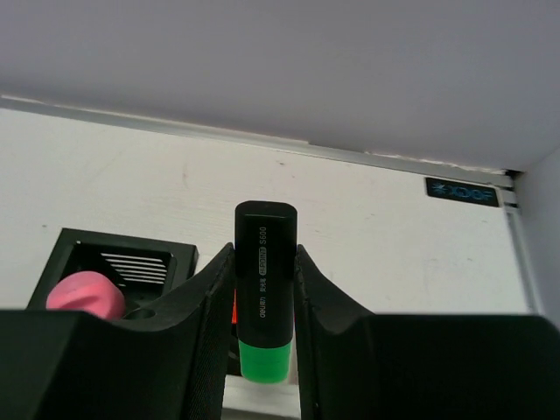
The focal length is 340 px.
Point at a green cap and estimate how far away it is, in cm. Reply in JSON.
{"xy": [263, 365], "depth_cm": 16.2}
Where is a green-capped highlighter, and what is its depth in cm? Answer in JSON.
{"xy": [265, 225], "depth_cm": 13.1}
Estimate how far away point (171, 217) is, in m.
0.427
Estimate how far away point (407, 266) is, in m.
0.425
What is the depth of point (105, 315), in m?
0.226
